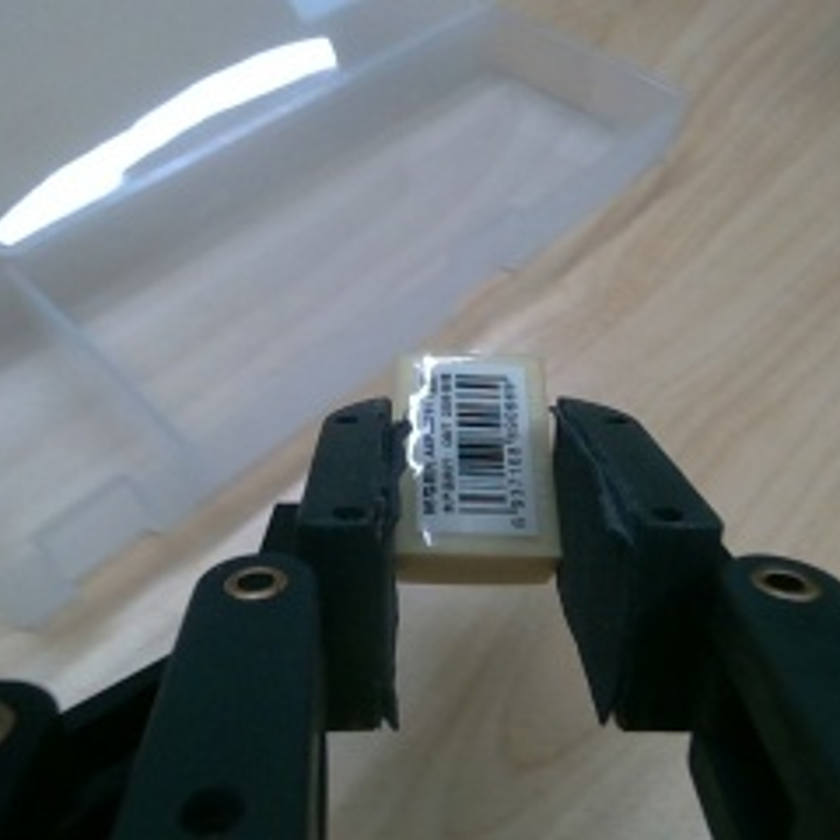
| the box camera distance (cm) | 18.6 |
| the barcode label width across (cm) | 1.6 |
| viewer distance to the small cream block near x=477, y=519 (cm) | 9.7 |
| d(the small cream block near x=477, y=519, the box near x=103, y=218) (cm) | 13.7 |
